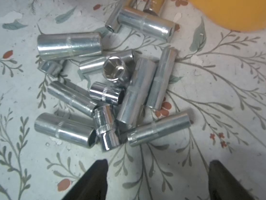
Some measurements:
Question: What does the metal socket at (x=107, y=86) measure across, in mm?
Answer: 14 mm

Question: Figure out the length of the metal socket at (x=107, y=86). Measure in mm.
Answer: 29 mm

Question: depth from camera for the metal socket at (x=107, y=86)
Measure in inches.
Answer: 5.2 in

